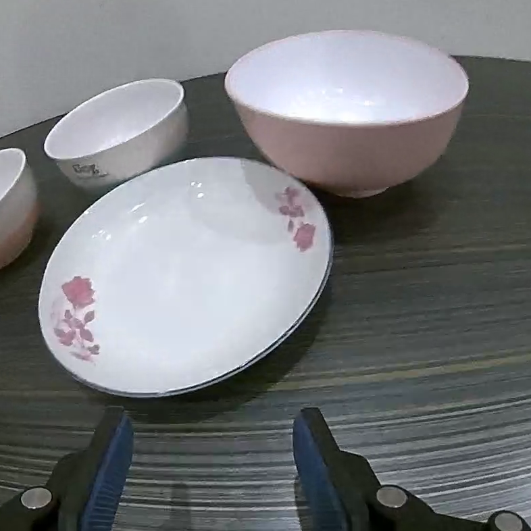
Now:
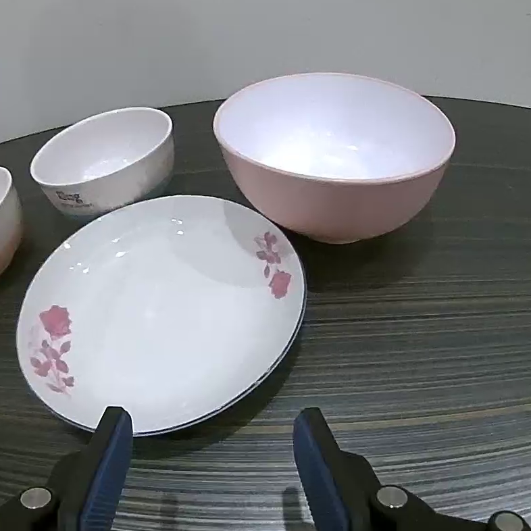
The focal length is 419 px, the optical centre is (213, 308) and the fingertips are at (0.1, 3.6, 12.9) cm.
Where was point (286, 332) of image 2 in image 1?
[312, 286]
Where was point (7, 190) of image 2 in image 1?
[22, 168]
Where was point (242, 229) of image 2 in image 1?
[263, 186]
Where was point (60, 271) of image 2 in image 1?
[80, 242]
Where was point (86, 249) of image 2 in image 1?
[106, 218]
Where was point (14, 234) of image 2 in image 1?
[31, 210]
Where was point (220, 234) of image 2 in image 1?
[240, 193]
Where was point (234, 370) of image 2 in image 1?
[259, 326]
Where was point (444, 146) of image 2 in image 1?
[458, 89]
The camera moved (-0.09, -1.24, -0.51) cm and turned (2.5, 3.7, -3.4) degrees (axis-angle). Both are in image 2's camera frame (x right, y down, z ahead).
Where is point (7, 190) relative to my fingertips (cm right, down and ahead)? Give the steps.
Same point in image 1: (22, 168)
Lens distortion: too large to triangulate
Depth by eye ≈ 26.1 cm
Right of the camera ≈ -14.5 cm
Down from the camera ≈ -8.3 cm
Offset = (right, down, depth) − fingertips = (-14.5, -8.3, 26.1) − (0.1, 3.6, 12.9) = (-14.6, -11.9, 13.2) cm
Between the fingers? no
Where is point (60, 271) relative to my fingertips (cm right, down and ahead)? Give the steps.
Same point in image 1: (80, 242)
Lens distortion: too large to triangulate
Depth by eye ≈ 25.3 cm
Right of the camera ≈ -9.7 cm
Down from the camera ≈ -2.4 cm
Offset = (right, down, depth) − fingertips = (-9.7, -2.4, 25.3) − (0.1, 3.6, 12.9) = (-9.8, -6.0, 12.4) cm
Between the fingers? no
